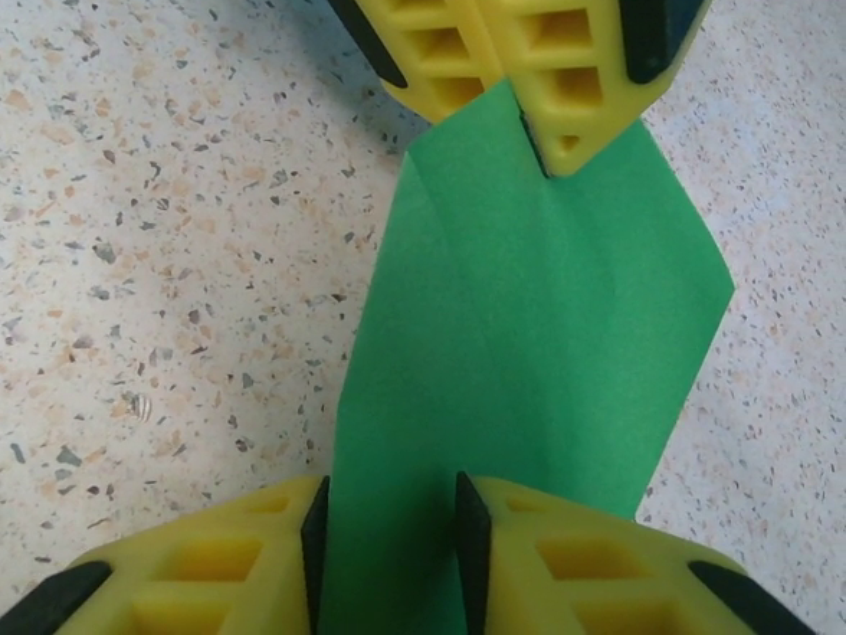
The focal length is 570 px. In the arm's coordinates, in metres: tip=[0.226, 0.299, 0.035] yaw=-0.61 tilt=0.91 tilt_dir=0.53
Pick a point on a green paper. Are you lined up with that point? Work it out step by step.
Green paper: pixel (544, 311)
Spot straight below the gripper: (396, 504)
Gap right in the picture ≈ 0.029 m
Gap up in the picture ≈ 0.036 m
Picture right, in the arm's axes = (cos(yaw), sin(yaw)) = (cos(-0.61), sin(-0.61)) = (0.820, -0.573)
Picture up, in the arm's axes = (-sin(yaw), cos(yaw)) = (0.573, 0.820)
Move = gap right × picture right + gap up × picture up = 0.029 × (0.820, -0.573) + 0.036 × (0.573, 0.820) = (0.044, 0.013) m
Goal = tip + move = (0.226, 0.299) + (0.044, 0.013) = (0.270, 0.312) m
Length of the move = √(0.044² + 0.013²) = 0.046 m
Lined up (within 0.02 m)? 0.046 ≥ 0.02, so no
